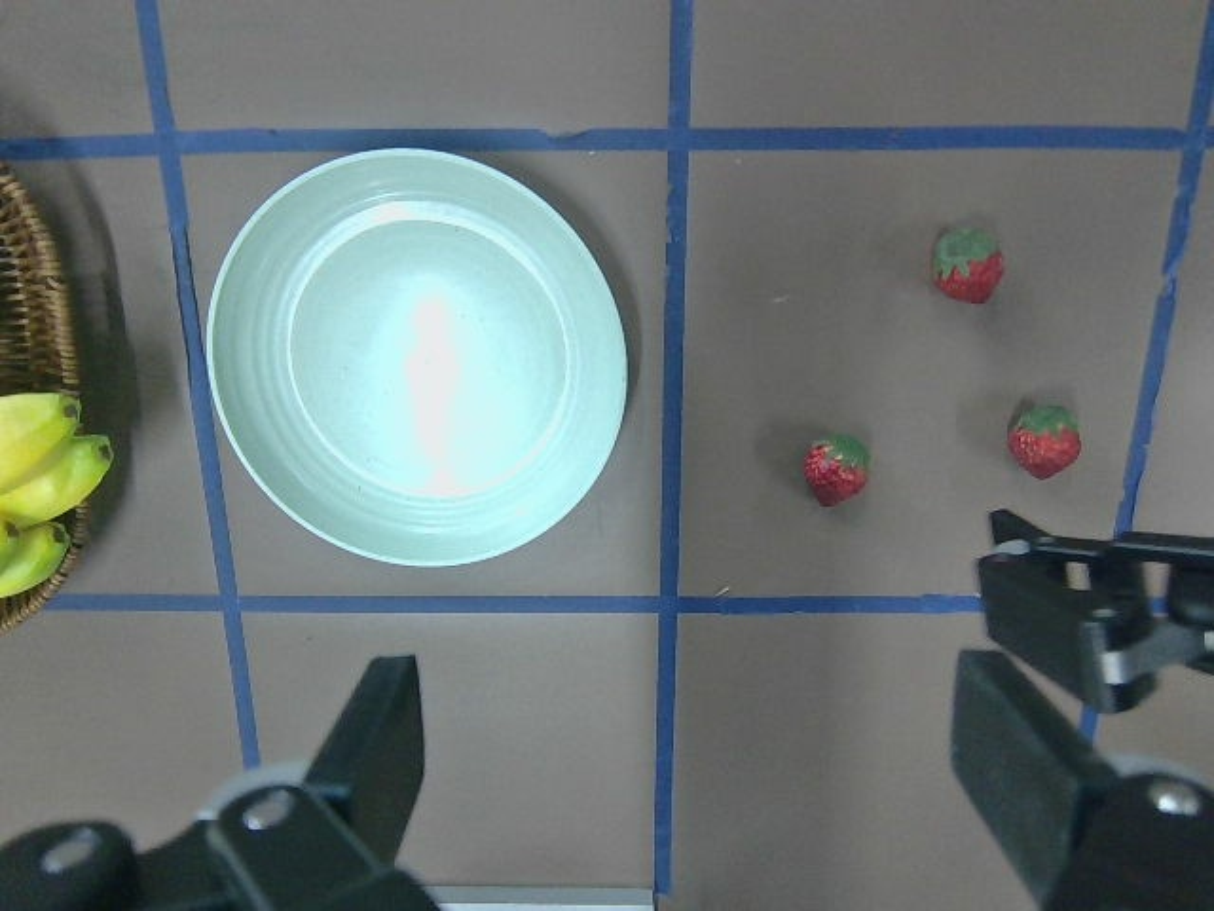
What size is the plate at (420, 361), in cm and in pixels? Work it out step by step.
Actual size ≈ 19.5 cm
Opposite edges: (209, 357), (625, 357)
Size in the image = 625 - 209 = 416 px
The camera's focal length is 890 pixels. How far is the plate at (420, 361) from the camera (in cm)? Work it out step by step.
Depth = focal length * actual size / size in the image = 890 * 19.5 / 416 = 41.7 cm
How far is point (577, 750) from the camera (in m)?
0.511
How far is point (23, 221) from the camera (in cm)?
39.9
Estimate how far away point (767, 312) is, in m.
0.433
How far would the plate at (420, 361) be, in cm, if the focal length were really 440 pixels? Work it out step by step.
Depth = focal length * actual size / size in the image = 440 * 19.5 / 416 = 20.6 cm
